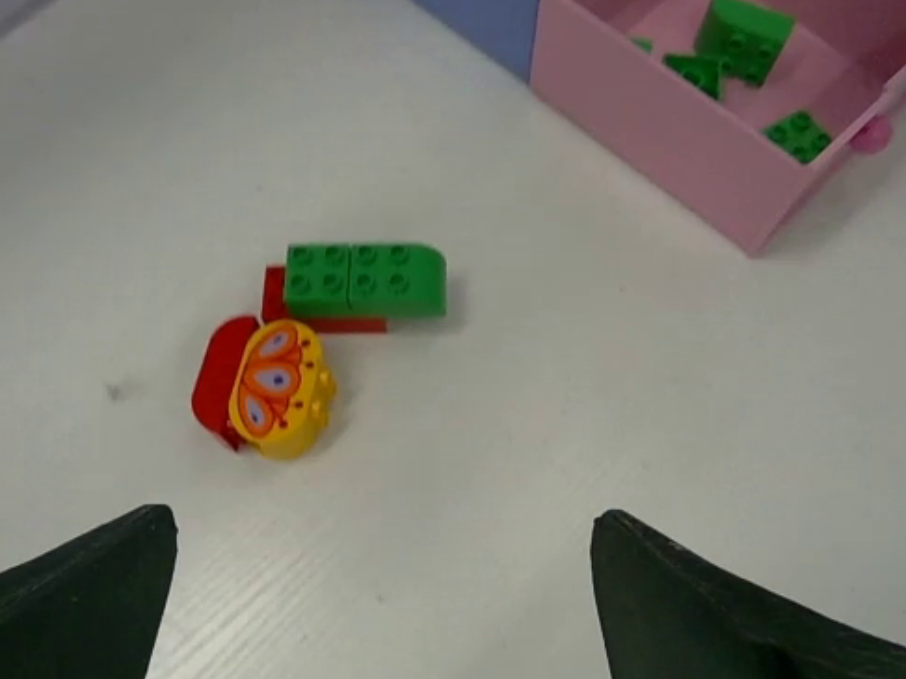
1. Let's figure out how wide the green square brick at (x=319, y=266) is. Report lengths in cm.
about 3.0 centimeters
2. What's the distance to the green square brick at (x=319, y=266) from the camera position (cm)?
about 35.5 centimeters
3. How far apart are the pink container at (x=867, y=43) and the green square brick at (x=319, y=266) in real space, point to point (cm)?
about 33.7 centimeters
